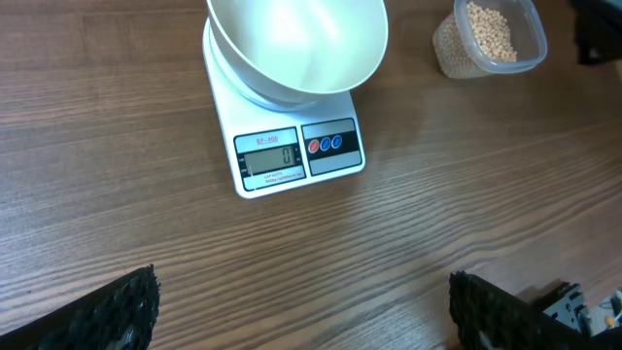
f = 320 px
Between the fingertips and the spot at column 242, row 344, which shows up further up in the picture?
the fingertips
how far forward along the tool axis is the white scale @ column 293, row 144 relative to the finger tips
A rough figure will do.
approximately 24 cm
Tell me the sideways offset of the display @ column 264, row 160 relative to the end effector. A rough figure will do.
5 cm to the left
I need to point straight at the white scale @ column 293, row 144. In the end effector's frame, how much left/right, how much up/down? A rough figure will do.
2 cm to the left, 4 cm down
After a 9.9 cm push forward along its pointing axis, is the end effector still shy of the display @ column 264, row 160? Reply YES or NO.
YES
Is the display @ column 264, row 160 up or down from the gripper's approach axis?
down
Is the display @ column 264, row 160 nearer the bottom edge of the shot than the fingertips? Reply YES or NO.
NO
